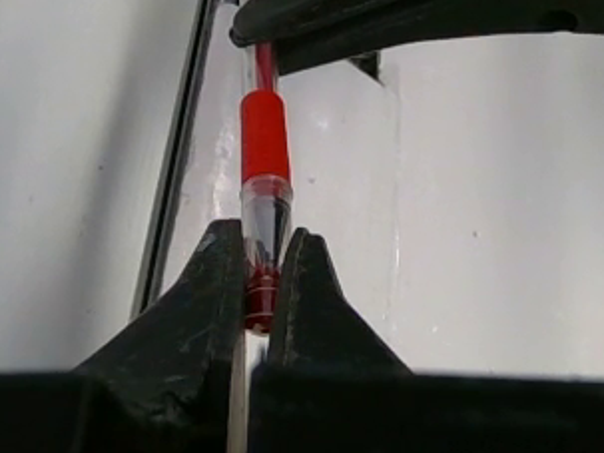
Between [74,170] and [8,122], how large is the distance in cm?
3.8

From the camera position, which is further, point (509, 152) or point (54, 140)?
point (509, 152)

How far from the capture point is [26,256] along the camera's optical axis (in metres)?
0.364

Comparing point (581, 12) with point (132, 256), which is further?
point (132, 256)

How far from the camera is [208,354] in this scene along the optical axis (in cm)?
8.8

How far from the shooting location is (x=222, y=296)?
10.7 centimetres

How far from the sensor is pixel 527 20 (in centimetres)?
17.0

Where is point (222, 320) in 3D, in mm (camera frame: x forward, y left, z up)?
(98, 10, -11)

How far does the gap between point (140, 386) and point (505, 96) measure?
0.560 m

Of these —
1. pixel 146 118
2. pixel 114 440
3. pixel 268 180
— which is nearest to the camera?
pixel 114 440

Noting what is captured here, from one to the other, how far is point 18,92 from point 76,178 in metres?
0.050

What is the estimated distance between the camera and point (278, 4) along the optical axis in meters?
0.191

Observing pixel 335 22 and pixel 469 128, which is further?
pixel 469 128

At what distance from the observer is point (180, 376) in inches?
3.15

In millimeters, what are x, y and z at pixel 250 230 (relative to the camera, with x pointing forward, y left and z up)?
(151, 10, -1)

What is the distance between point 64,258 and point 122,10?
0.142 meters

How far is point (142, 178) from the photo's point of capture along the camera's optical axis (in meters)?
0.407

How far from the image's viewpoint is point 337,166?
18.96 inches

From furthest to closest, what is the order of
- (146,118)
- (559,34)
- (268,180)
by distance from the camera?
(559,34)
(146,118)
(268,180)

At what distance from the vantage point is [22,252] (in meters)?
0.363

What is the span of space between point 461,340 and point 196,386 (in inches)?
17.77

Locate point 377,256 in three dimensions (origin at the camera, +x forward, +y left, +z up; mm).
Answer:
(483, -46, -18)

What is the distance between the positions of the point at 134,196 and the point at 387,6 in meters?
0.248
